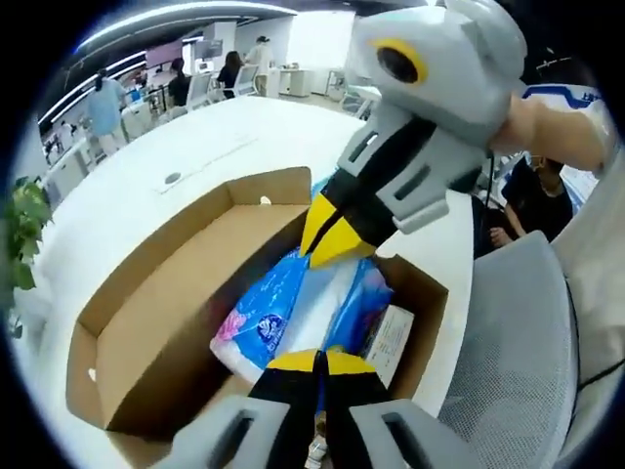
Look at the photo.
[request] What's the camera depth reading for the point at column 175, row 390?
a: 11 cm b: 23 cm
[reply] a
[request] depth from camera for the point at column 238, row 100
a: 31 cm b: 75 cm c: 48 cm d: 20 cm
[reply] b
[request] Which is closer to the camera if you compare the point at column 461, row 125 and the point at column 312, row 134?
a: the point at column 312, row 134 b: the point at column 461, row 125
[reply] b
